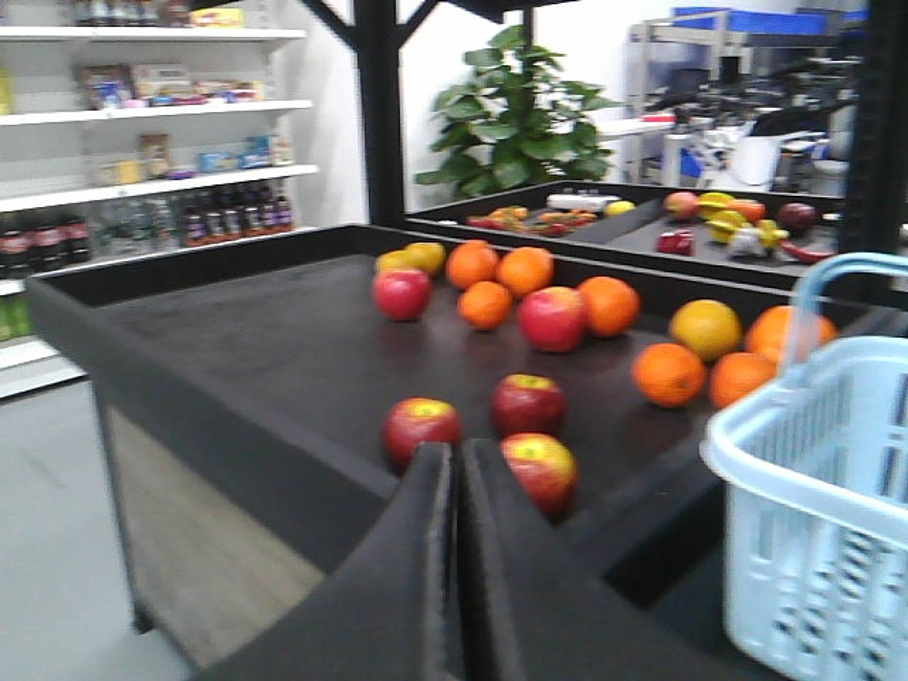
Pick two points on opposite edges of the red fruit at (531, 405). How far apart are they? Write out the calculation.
True span ≈ 7.2 cm
Edges: (493, 405), (565, 405)
Apparent span = 565 − 493 = 72 px
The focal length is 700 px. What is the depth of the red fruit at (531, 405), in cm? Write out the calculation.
Depth = focal length × true span ÷ apparent span = 700 × 7.2 ÷ 72 = 70.0 cm
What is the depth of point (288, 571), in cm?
85.3
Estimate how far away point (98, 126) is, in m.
2.965
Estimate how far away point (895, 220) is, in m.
0.928
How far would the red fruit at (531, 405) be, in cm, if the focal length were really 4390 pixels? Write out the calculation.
Depth = focal length × true span ÷ apparent span = 4390 × 7.2 ÷ 72 = 439.0 cm
